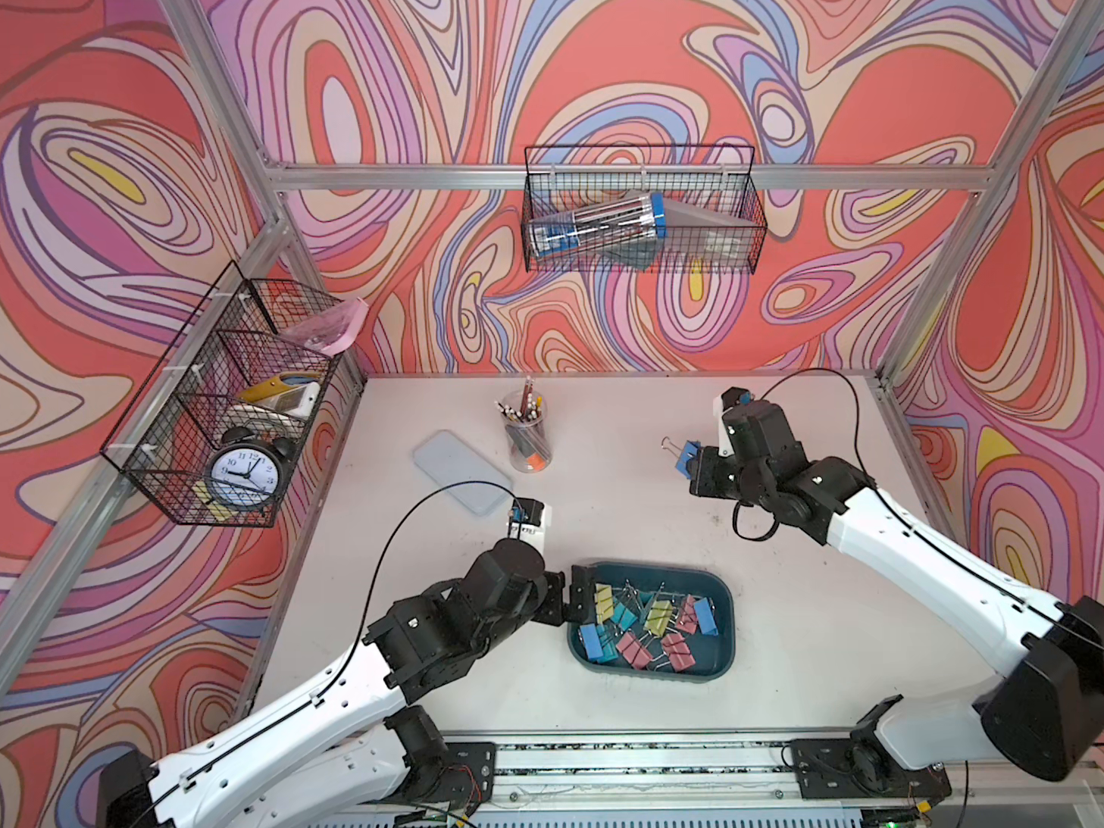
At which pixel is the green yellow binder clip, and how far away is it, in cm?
(659, 613), 87.2 cm
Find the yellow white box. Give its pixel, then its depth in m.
(297, 394), 0.754 m
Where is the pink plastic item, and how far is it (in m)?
(331, 331), 0.786 m
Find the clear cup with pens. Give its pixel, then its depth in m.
(523, 416), 0.945 m
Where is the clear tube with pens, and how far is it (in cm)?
(632, 221), 79.7 cm
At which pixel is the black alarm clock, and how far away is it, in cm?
(246, 475), 68.8 cm
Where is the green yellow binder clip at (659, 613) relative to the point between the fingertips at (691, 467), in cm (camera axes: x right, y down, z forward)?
-4.2, 23.3, 4.9
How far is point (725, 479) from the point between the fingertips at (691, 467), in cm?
13.1
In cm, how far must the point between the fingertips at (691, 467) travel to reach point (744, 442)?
20.7
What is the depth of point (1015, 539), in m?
0.88
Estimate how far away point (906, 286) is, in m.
1.10
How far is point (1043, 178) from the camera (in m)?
0.83
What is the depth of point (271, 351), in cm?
78.0
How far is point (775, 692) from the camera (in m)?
0.82
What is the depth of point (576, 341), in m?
1.21
